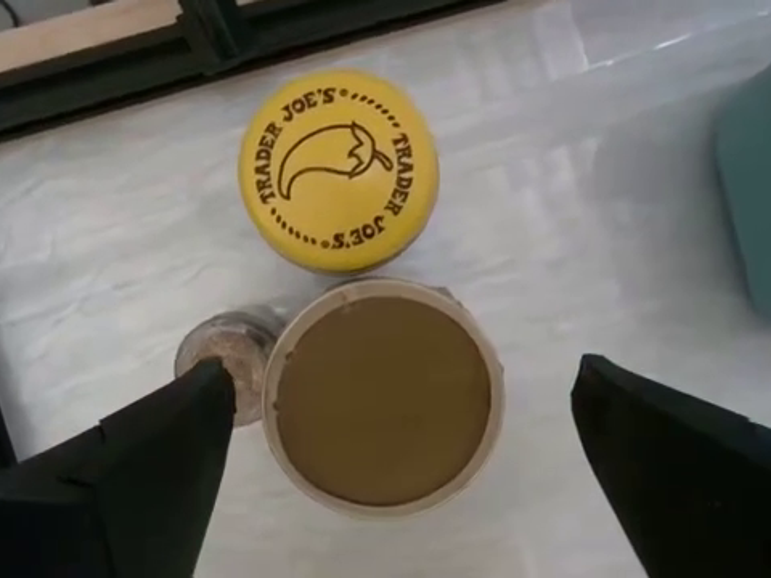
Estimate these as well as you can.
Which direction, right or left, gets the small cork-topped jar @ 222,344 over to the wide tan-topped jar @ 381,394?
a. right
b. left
a

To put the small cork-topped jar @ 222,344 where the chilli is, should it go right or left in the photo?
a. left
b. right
b

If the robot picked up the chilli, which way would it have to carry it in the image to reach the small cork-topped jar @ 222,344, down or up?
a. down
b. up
a

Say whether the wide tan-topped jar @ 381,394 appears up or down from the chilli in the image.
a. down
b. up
a

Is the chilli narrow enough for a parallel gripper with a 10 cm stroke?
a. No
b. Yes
b

